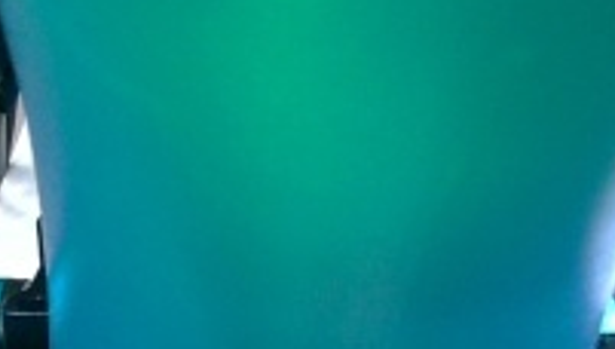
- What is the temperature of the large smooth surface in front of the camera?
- The photo cannot show that.
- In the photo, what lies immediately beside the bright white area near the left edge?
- The large blue-green surface, to its right.
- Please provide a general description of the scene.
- A very close, blurred surface in shades of green and blue fills nearly the entire view. Narrow strips of the background, with bright white and dark areas, are visible at the sides.
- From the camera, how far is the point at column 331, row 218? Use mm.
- 49 millimeters
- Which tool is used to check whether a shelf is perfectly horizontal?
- A spirit level.
